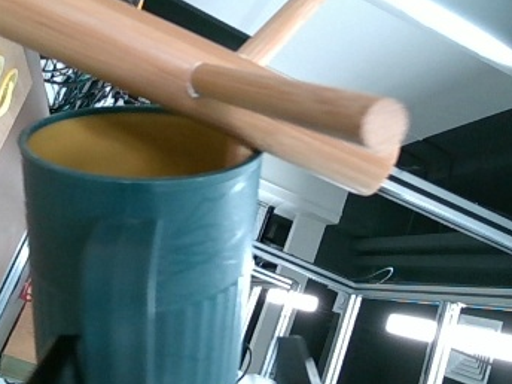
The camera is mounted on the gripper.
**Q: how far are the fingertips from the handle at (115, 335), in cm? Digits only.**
2.6

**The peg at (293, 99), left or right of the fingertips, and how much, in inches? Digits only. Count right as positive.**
1.1

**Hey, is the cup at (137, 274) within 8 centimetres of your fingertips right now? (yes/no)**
Yes.

